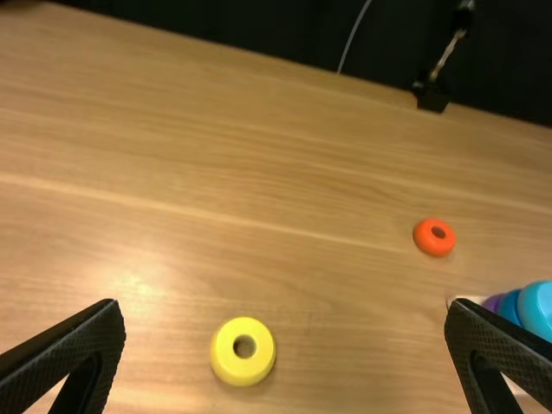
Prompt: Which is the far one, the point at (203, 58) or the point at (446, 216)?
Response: the point at (203, 58)

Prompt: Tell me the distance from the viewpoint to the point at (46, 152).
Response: 34.4 cm

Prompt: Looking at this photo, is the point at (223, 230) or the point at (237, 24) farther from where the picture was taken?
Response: the point at (237, 24)

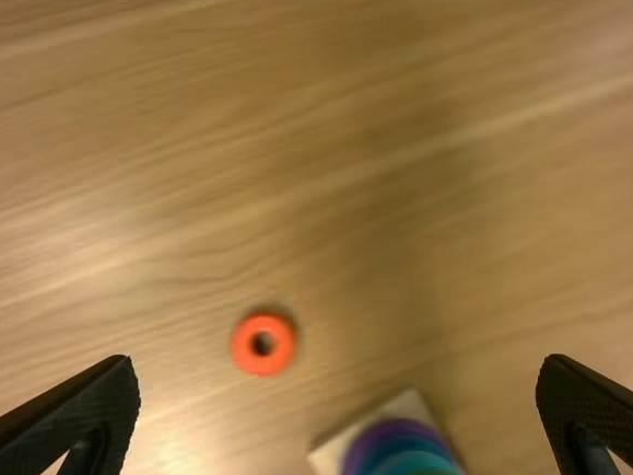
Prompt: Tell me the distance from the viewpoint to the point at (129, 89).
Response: 32.5 cm

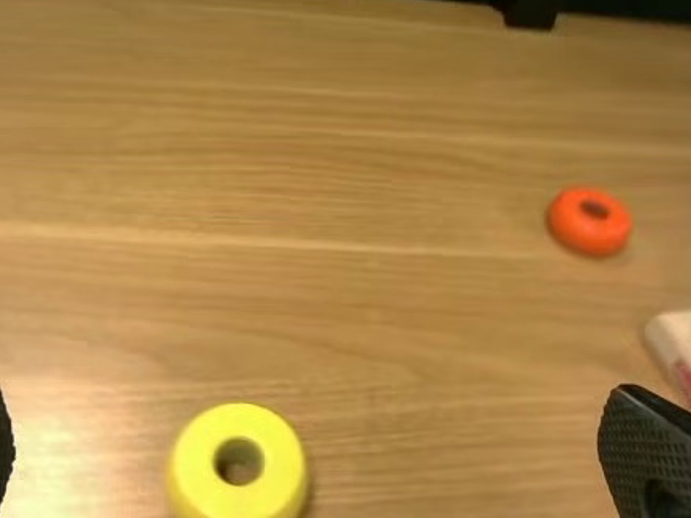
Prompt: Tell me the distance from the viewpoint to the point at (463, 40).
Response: 53.4 cm

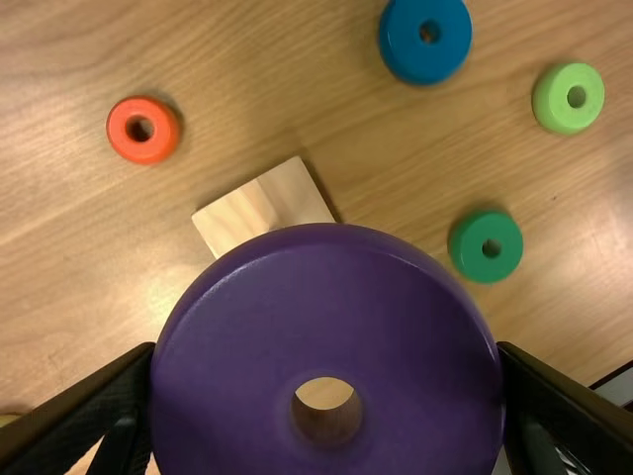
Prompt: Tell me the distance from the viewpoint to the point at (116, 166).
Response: 26.1 cm

